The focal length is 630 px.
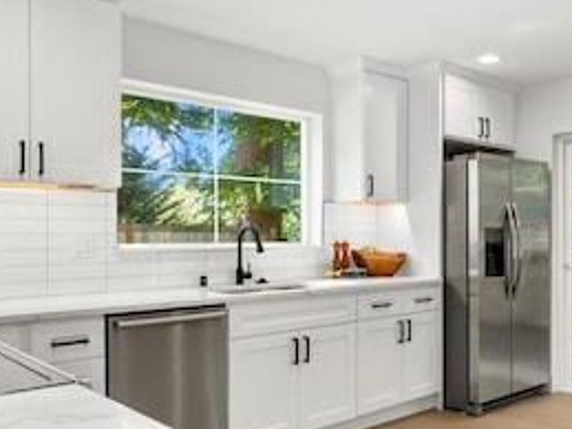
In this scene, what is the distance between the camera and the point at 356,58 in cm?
418

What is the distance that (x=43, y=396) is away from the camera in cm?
116

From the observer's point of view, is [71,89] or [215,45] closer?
[71,89]

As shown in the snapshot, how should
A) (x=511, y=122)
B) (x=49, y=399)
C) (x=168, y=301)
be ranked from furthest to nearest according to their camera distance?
(x=511, y=122), (x=168, y=301), (x=49, y=399)

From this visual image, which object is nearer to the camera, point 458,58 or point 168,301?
point 168,301

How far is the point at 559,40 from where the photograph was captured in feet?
12.1

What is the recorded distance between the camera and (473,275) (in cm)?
410

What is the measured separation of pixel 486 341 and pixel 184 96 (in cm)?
248

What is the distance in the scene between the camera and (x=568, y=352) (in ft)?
15.0

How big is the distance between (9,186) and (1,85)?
0.49 metres

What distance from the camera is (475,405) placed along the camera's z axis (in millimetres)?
4010

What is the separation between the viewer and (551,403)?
424 cm

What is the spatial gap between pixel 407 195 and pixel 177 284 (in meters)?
1.74

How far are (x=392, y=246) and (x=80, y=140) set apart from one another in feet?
7.70

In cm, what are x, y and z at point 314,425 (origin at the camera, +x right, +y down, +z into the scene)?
(17, 118, 346)

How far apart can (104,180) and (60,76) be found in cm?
49

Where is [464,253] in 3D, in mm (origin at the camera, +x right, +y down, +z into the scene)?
(1221, 267, 4150)

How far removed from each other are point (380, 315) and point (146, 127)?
5.79ft

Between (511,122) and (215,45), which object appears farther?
(511,122)

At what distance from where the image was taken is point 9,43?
9.53 ft

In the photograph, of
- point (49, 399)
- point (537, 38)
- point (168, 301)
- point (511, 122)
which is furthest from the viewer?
point (511, 122)

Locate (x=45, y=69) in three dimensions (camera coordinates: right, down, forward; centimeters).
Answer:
(-104, -63, 299)

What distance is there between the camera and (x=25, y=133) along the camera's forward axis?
2.91 metres
